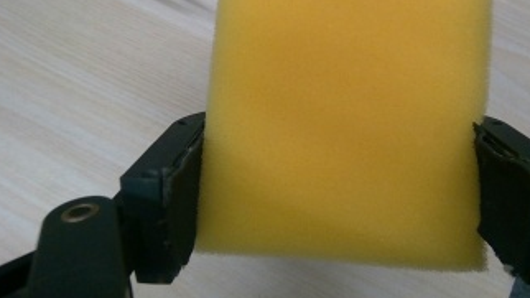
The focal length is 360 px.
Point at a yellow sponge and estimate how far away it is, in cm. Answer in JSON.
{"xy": [349, 79], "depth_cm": 8.7}
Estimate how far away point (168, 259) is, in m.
0.070
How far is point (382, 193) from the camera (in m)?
0.085
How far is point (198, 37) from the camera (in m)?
0.201
